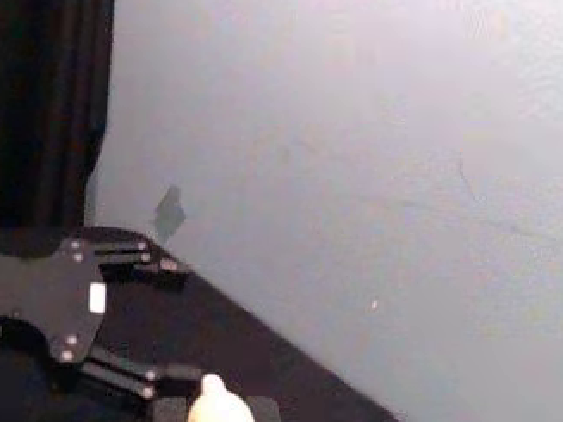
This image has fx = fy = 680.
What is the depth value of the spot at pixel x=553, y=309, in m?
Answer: 0.466 m
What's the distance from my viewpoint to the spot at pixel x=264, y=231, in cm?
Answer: 69.1 cm
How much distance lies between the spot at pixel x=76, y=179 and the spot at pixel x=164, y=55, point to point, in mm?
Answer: 261 mm
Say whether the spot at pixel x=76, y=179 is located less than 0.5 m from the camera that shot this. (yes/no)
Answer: no
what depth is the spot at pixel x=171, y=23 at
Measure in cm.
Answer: 81.4 cm
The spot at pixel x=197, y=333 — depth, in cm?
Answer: 63.5 cm
